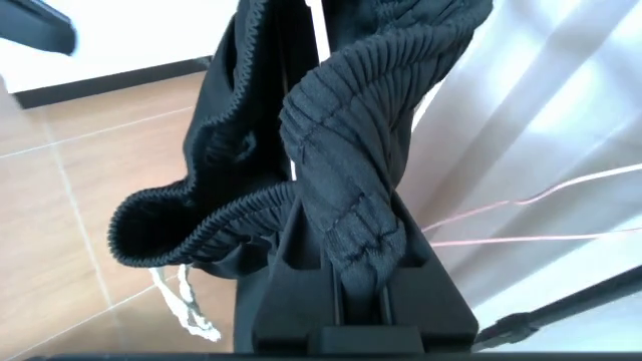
the spot at pixel [538, 78] depth from viewpoint (inches) = 21.4
camera depth of the spot at pixel [71, 206] (inches) = 49.2
distance camera to the spot at pixel [17, 135] (inches) = 54.3
nearest pick (the spot at pixel [133, 168], the spot at pixel [55, 271]) = spot at pixel [55, 271]
depth at the spot at pixel [571, 43] (inches) = 19.1
the spot at pixel [622, 66] depth (inches) = 17.6
point-to-point distance the spot at pixel [571, 43]–the spot at pixel [622, 66] (inches) = 2.9
